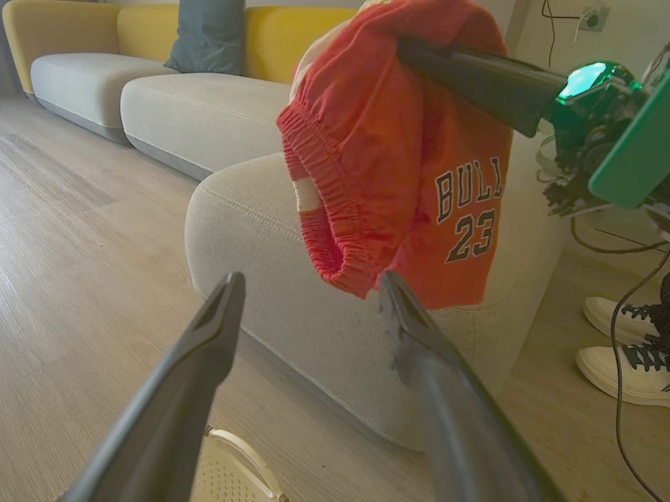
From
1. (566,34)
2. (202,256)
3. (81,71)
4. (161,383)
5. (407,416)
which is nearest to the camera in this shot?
(161,383)

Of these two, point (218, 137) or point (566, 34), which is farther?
point (566, 34)

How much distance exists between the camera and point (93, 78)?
147.5 cm

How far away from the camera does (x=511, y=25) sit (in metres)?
1.249

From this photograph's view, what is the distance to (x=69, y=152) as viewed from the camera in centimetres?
153.2

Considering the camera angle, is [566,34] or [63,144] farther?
[63,144]

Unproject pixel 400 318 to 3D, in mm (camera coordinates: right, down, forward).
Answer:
(16, 17, 88)

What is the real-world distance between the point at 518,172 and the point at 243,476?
67.2cm

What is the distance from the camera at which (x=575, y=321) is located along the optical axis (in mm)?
927

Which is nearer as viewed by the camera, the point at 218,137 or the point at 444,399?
the point at 444,399

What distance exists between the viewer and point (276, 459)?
1.772 ft

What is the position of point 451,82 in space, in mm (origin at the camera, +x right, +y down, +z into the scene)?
(57, -83, 168)

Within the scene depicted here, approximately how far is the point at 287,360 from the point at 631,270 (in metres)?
1.251

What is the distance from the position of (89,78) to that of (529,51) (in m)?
1.946

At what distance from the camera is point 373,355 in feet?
1.403

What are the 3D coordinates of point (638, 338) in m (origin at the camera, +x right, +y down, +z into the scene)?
(0.702, 0.203, 0.796)

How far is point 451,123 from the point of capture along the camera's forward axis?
183mm

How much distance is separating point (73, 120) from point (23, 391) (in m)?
1.797

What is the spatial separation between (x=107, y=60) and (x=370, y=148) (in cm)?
221.4

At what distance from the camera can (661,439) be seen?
2.145ft

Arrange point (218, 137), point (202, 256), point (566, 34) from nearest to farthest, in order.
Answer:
point (202, 256), point (218, 137), point (566, 34)

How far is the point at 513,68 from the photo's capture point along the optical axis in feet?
0.516

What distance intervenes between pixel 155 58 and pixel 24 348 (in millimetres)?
1989
